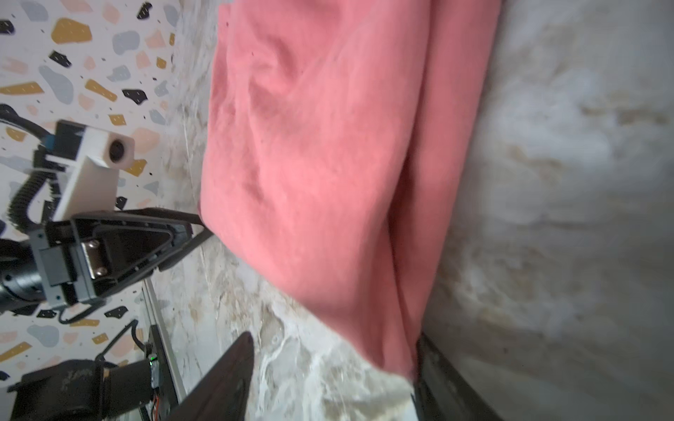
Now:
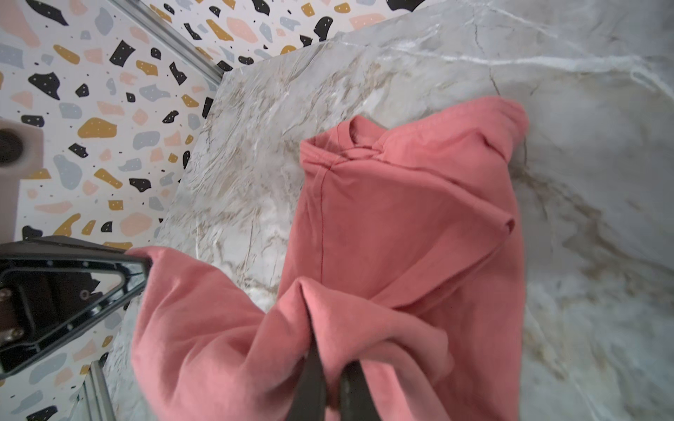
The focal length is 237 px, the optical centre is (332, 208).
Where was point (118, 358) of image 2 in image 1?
hidden
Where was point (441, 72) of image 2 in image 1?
out of view
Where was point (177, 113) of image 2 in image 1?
[150, 5]
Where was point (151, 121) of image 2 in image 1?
[124, 17]
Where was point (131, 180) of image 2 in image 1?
[124, 92]
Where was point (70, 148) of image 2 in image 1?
[50, 58]
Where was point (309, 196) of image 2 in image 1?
out of view
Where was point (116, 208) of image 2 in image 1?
[119, 123]
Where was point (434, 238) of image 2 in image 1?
out of view
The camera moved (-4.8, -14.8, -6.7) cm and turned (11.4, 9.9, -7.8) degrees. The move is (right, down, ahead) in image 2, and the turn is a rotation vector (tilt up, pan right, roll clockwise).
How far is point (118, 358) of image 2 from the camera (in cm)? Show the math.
In image 1: hidden, so can't triangulate
Depth: about 48.5 cm
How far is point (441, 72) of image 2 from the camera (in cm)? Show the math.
In image 1: out of view, so can't triangulate
Depth: about 25.4 cm
